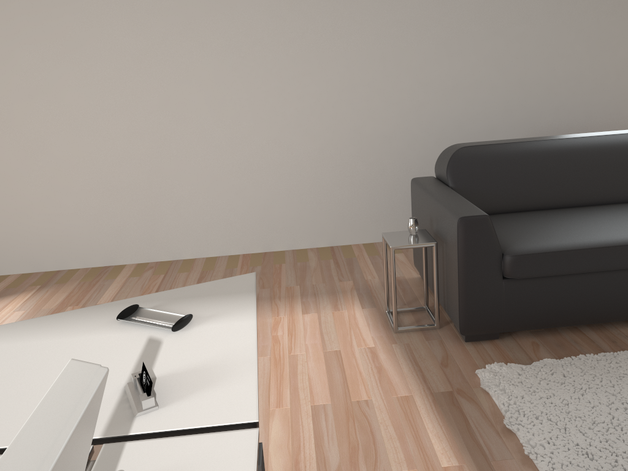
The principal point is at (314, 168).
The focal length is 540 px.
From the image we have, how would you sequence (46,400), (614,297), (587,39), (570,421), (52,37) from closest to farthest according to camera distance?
1. (46,400)
2. (570,421)
3. (614,297)
4. (52,37)
5. (587,39)

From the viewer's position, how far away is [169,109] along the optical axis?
3.89 metres

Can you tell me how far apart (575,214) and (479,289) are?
833mm

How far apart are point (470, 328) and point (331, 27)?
89.3 inches

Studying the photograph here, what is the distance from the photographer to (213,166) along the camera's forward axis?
3987 millimetres

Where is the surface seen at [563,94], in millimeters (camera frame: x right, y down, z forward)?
(1878, -556, 4056)

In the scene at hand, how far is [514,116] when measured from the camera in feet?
13.3

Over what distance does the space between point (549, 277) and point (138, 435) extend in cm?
209

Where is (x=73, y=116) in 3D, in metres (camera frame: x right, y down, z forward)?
(-1.71, -0.38, 3.85)

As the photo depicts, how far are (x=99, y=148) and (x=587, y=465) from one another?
3.44m

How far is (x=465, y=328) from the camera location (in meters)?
2.58

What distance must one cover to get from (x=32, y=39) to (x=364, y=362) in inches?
121

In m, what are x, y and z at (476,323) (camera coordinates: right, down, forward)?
(0.78, 0.74, 2.57)

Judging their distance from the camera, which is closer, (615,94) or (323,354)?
(323,354)

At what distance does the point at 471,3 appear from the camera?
3886 mm

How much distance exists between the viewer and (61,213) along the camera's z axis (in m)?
3.98

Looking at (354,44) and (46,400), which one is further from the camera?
(354,44)

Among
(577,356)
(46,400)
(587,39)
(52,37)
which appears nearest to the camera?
(46,400)

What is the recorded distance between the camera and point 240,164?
3.99m

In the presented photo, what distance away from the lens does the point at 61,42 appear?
376 centimetres

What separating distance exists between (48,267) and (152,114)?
4.64 feet

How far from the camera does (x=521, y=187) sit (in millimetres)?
3085

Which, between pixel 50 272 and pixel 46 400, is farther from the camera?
pixel 50 272
